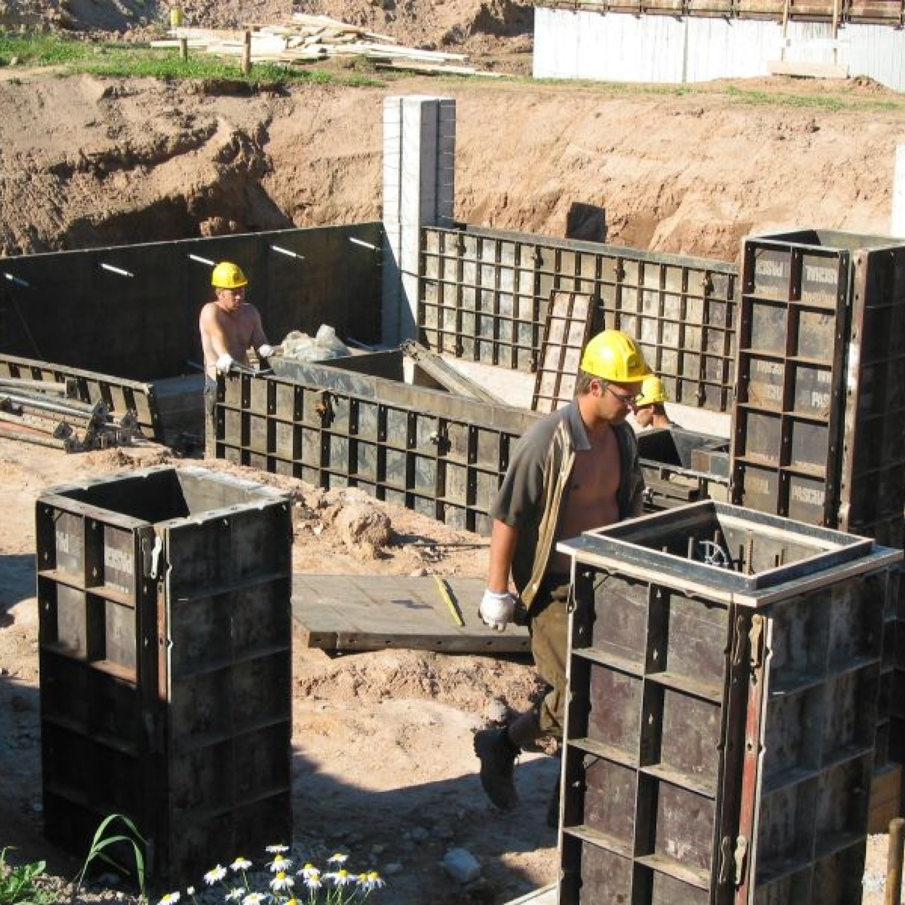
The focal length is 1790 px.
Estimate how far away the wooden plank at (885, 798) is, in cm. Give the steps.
Edges: (888, 763), (883, 833)
Real span ≈ 37.9 cm
Apparent span = √((888 - 883)² + (833 - 763)²) = 70 px
Distance from the camera = focal length × real span / apparent span = 1790 × 37.9 / 70 = 969.2 cm
